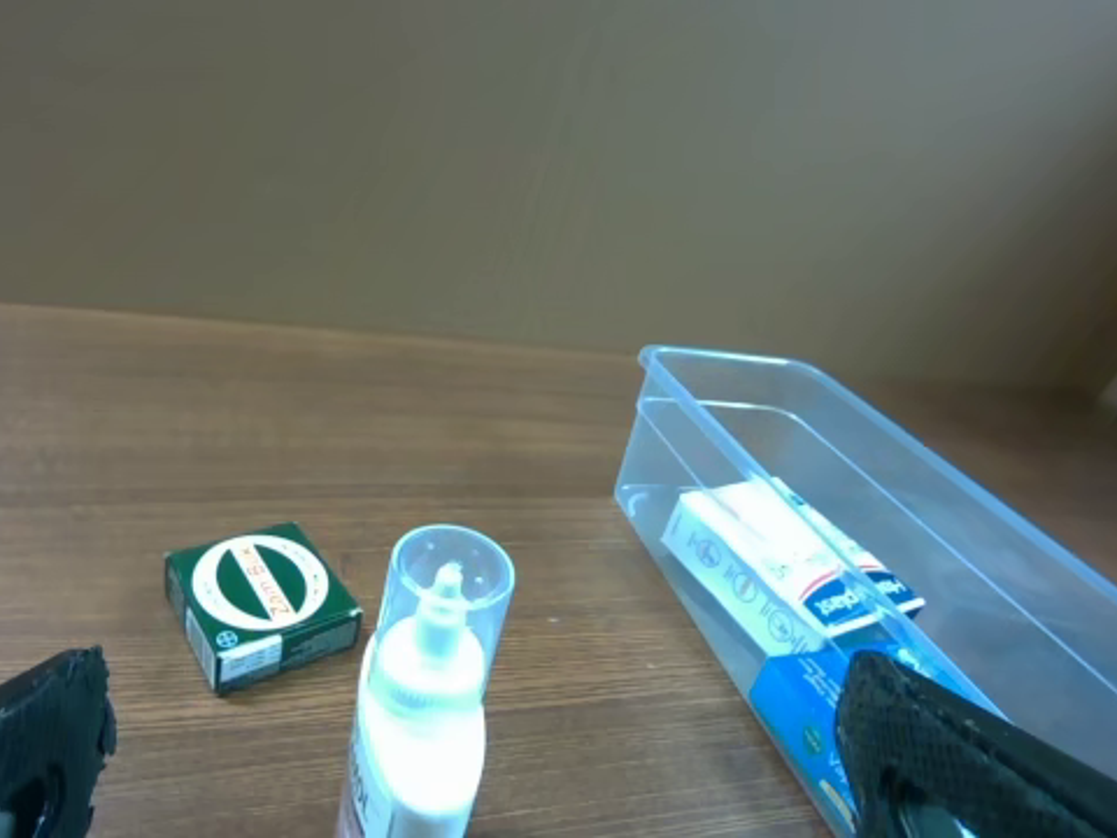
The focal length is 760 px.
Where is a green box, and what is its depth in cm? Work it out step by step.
Position in the image: (268, 608)
Endpoints: (185, 626), (332, 573)
Apparent size = √((332 − 185)² + (626 − 573)²) = 156 px
Physical size ≈ 6.4 cm
Distance = focal length × physical size ÷ apparent size = 760 × 6.4 ÷ 156 = 31.2 cm
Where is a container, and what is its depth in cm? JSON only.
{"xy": [1059, 652], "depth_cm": 32.0}
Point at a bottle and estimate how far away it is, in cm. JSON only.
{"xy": [417, 748], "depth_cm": 17.9}
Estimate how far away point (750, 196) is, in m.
0.649
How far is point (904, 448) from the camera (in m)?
0.418
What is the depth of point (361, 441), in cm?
48.3
